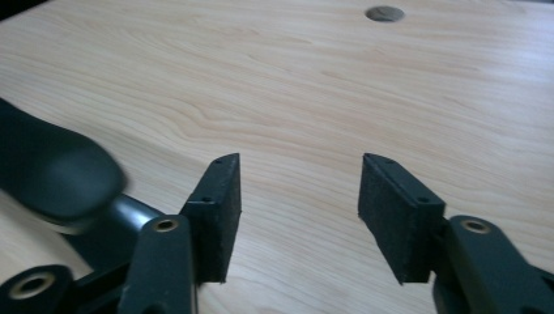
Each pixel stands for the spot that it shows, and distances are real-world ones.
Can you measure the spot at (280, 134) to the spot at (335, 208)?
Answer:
It's about 8.1 centimeters.
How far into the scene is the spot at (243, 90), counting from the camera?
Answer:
It's 28.0 centimeters away.
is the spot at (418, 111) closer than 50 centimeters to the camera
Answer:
yes
